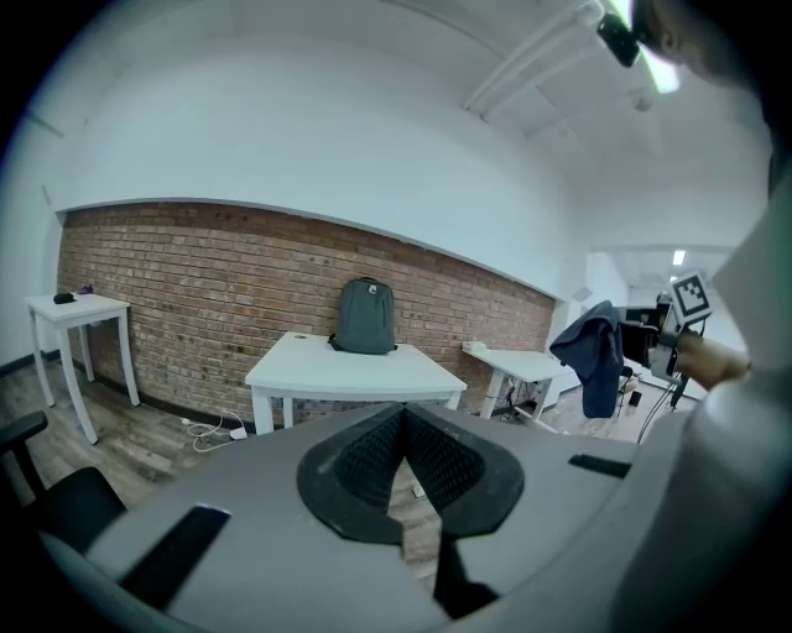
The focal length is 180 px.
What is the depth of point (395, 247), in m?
1.15
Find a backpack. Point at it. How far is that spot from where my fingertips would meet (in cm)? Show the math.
Where the fingertips would meet: pixel (410, 399), depth ≈ 11.0 cm
Backpack: pixel (364, 330), depth ≈ 86.2 cm
Forward = object depth - fingertip depth = 86.2 - 11.0 = 75.2 cm
Right of the fingertips ≈ -16.6 cm
Down from the fingertips ≈ 2.6 cm
Straight-line distance = √(forward² + right² + down²) = √(75.2² + (-16.6)² + 2.6²) = 77.1 cm
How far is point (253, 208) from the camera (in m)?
0.83
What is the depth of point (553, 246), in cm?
151.2
